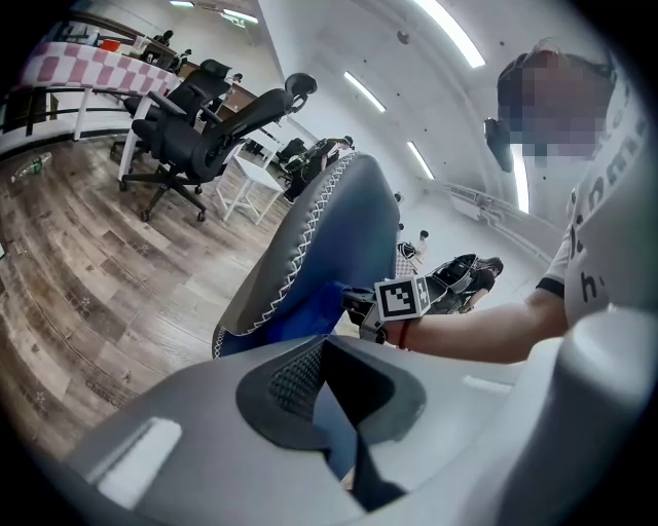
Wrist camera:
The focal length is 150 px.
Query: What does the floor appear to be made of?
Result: Wood or wood-effect planks.
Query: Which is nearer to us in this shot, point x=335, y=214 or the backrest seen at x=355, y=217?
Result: The closer one is point x=335, y=214.
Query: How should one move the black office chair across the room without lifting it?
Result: Roll it gently on its casters.
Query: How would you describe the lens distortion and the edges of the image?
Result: The image shows strong wide-angle fisheye distortion, with dark vignetting at the corners.
